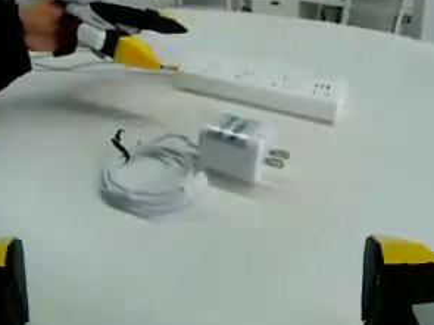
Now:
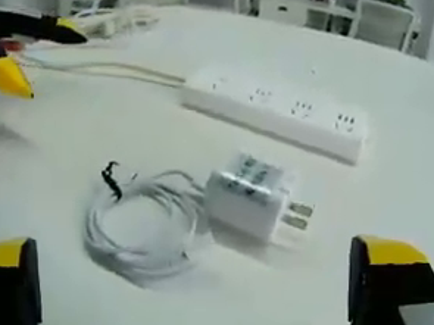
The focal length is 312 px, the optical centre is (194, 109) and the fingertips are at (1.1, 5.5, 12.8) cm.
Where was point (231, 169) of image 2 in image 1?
[217, 124]
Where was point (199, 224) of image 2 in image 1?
[195, 171]
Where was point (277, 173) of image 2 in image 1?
[256, 124]
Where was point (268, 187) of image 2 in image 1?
[247, 134]
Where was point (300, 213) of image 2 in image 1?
[279, 156]
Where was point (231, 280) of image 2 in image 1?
[224, 212]
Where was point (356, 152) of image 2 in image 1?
[333, 113]
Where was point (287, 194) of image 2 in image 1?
[264, 139]
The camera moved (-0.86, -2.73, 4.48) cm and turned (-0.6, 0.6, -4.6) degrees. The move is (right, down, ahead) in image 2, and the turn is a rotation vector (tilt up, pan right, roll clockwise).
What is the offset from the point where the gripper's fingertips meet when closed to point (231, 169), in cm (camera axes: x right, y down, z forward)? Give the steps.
In image 1: (217, 124)
Lens distortion: small
Without the rotation = (217, 124) rotated by (0.6, -0.6, 4.6) degrees = (213, 122)
Parallax in y = 122 - 169 = -47 px
Pixels from centre = 122 - 109 = 13 px
Depth = (focal length * move down - pixels from centre * move ahead) / parallax = (312 * (-2.73) - 13 * 4.48) / (-47) = (-851.76 - 58.24) / (-47) = -910 / (-47) = 19.4 cm
Right of the camera = (x - centre x) * depth / focal length = (231 - 194) * 19.4 / 312 = 2.3 cm
Down from the camera = (y - centre y) * depth / focal length = (169 - 109) * 19.4 / 312 = 3.7 cm
From the fingertips = (right, down, depth) - fingertips = (2.3, 3.7, 19.4) - (1.1, 5.5, 12.8) = (1.2, -1.8, 6.6) cm
Between the fingers? no
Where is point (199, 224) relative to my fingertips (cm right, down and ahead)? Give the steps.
In image 1: (195, 171)
Lens distortion: small
Without the rotation = (195, 171) rotated by (0.6, -0.6, 4.6) degrees = (187, 167)
Parallax in y = 167 - 224 = -57 px
Pixels from centre = 167 - 109 = 58 px
Depth = (focal length * move down - pixels from centre * move ahead) / parallax = (312 * (-2.73) - 58 * 4.48) / (-57) = (-851.76 - 259.84) / (-57) = -1111.6 / (-57) = 19.5 cm
Right of the camera ~ 0.3 cm
Down from the camera ~ 7.5 cm
From the fingertips = (right, down, depth) - fingertips = (0.3, 7.5, 19.5) - (1.1, 5.5, 12.8) = (-0.8, 2.0, 6.7) cm
Between the fingers? no
